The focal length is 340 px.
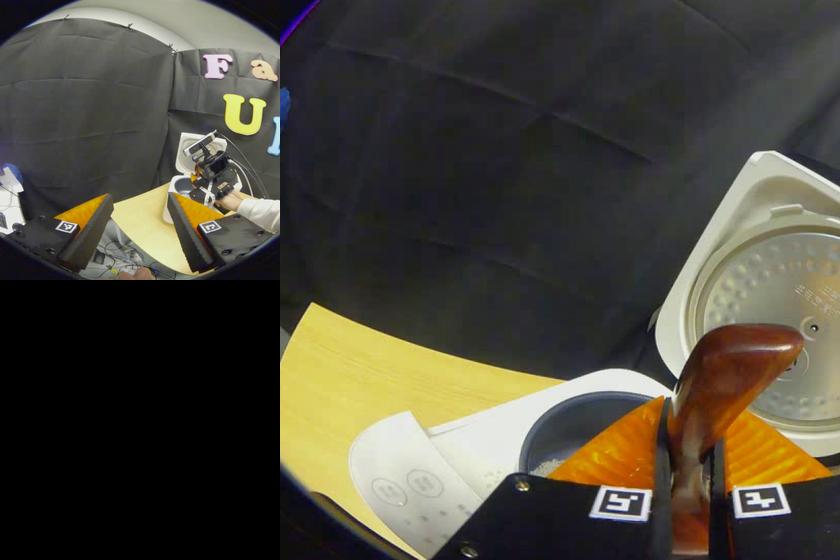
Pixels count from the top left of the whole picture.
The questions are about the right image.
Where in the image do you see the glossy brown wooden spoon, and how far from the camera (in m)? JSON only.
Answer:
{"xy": [737, 366], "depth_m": 0.068}

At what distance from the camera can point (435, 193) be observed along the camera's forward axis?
0.64 m

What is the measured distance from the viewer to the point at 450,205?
0.66 meters

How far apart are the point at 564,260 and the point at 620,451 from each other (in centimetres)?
67.7

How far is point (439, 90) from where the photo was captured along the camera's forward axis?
0.48 meters

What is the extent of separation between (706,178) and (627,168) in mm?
168

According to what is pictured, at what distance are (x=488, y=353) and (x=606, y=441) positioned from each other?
983 mm

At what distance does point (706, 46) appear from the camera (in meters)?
0.41

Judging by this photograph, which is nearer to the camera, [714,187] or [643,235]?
[714,187]

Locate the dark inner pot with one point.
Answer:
(576,427)

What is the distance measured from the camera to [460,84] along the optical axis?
18.78 inches

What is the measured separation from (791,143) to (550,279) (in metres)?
0.66

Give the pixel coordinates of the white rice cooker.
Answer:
[479, 443]

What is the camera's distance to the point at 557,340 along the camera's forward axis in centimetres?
97.7

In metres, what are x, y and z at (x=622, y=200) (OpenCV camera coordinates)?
(0.123, -0.186, 0.657)

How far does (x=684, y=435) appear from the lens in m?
0.09

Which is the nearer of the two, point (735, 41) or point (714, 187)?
point (735, 41)

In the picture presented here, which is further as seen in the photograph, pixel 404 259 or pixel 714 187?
pixel 404 259

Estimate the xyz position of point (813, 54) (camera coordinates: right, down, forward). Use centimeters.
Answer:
(43.7, -52.0, 36.3)

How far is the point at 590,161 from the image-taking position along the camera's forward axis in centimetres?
60.5
